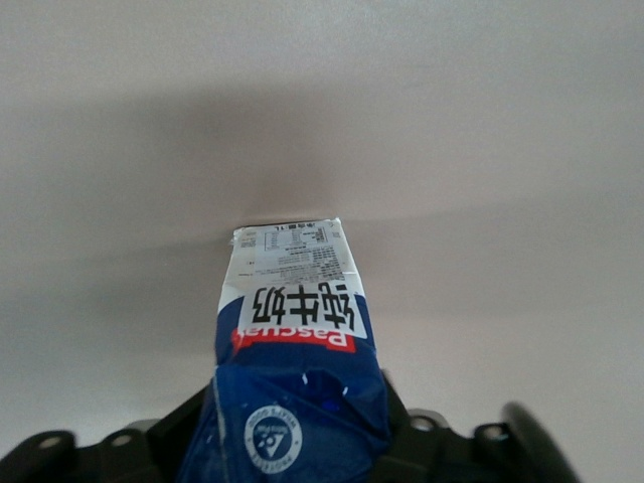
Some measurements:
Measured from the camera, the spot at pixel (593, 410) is 38 cm away.
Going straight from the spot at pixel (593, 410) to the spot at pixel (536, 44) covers 34 cm.
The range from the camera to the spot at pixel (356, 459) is 10 cm.
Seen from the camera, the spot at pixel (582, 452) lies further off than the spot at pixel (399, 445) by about 30 cm.
